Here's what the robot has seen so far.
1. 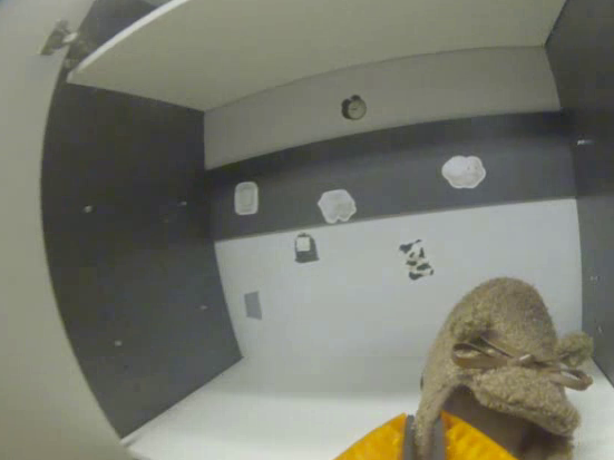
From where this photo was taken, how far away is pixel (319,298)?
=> about 45.7 cm
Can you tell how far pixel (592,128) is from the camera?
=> about 23.4 cm
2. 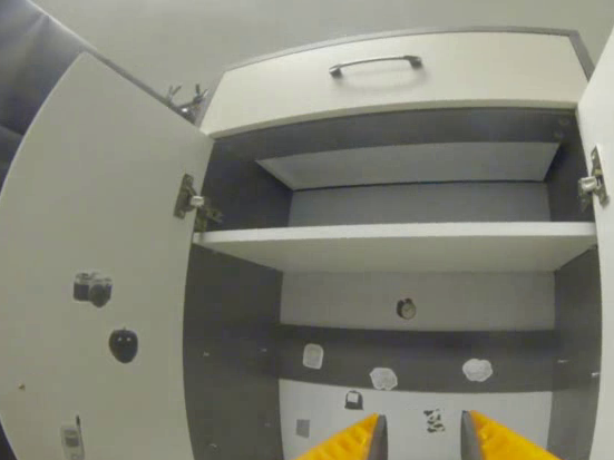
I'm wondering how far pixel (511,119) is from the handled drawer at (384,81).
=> about 16.2 cm
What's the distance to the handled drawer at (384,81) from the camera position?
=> about 40.5 cm
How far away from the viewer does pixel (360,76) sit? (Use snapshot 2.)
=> about 42.4 cm
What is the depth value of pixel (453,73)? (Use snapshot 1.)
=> about 36.4 cm
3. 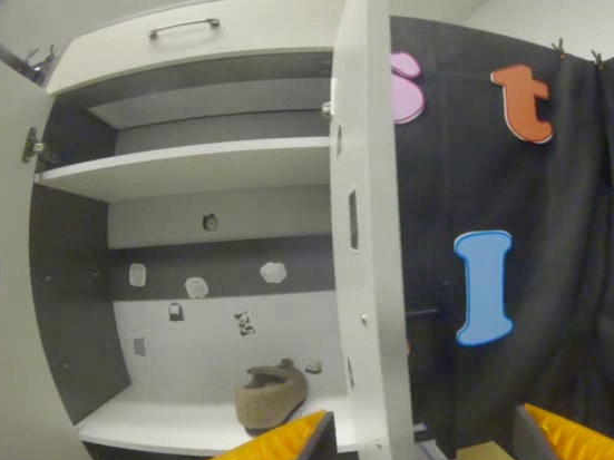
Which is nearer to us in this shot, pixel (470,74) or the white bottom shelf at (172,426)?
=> the white bottom shelf at (172,426)
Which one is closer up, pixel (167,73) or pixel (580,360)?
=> pixel (167,73)
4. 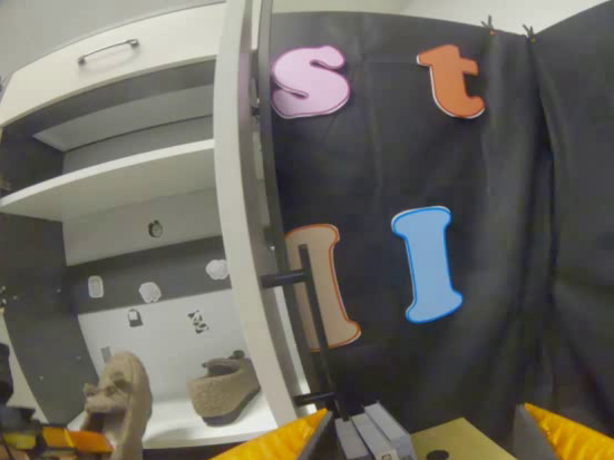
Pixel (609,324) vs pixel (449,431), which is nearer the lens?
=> pixel (609,324)
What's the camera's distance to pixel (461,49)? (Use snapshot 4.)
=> about 95.6 cm
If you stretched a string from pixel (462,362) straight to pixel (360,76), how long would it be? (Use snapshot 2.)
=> about 50.4 cm
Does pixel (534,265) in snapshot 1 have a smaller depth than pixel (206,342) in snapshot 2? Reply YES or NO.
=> YES
